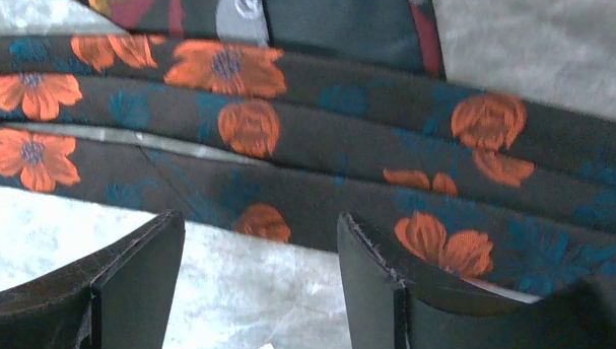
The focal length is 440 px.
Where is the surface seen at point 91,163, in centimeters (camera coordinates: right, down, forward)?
(-8.9, -0.4, 17.4)

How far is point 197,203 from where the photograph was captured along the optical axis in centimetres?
17.5

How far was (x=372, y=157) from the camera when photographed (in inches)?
6.30

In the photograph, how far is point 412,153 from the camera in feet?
0.52

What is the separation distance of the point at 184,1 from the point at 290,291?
0.395 feet

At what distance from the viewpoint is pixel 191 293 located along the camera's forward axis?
0.19 m

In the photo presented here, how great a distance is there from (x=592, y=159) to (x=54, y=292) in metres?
0.16

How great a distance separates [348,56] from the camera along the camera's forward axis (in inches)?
5.96

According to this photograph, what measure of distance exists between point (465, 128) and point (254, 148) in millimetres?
74

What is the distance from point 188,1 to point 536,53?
0.12m

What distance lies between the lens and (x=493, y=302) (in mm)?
73

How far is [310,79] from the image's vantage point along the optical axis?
5.99 inches

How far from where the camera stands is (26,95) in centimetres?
16.7

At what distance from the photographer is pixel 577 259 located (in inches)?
6.24

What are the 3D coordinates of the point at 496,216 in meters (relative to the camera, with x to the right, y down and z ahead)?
(0.065, 0.015, 0.158)

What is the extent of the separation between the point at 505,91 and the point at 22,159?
0.624 ft

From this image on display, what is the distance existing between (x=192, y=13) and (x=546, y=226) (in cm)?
14.4

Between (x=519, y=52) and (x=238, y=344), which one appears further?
(x=238, y=344)

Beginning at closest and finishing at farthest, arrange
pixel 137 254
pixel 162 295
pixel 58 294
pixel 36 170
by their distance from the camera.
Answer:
1. pixel 58 294
2. pixel 137 254
3. pixel 162 295
4. pixel 36 170

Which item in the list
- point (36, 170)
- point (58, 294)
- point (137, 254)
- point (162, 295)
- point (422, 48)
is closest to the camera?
point (58, 294)

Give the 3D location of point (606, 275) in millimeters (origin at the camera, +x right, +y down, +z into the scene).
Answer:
(103, 35, 159)

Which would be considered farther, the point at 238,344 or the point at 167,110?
the point at 238,344
